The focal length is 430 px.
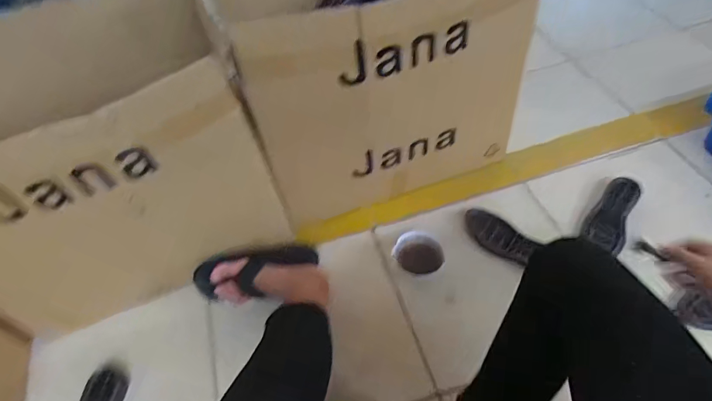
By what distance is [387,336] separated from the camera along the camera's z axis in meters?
0.863

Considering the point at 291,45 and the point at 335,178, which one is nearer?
the point at 291,45

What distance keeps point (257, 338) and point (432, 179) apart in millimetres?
564

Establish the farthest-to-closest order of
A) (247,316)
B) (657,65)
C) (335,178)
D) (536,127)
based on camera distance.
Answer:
(657,65)
(536,127)
(335,178)
(247,316)

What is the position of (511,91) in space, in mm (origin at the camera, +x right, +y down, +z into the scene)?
(349, -245, 956)

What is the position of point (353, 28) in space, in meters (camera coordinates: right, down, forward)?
(-0.005, -0.269, 0.672)

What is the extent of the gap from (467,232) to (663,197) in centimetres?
46.1

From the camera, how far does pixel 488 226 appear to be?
0.996m

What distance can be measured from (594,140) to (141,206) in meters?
1.113

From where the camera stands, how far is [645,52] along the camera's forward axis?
132.5 centimetres

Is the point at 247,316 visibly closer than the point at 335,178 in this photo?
Yes

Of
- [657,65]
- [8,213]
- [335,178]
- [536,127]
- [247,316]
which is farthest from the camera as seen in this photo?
[657,65]

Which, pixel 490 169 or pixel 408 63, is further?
pixel 490 169

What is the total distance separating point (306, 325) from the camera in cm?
73.2

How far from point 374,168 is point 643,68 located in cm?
102.3

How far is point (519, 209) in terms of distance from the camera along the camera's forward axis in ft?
3.402

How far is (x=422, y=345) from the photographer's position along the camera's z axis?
33.60 inches

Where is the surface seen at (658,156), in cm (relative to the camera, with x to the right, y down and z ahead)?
(72.9, -10.6, 102.6)

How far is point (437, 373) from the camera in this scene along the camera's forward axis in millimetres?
819

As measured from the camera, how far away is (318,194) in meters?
0.996

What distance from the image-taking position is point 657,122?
1.132 meters

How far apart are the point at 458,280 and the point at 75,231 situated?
729mm

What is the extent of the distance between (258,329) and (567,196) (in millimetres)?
775
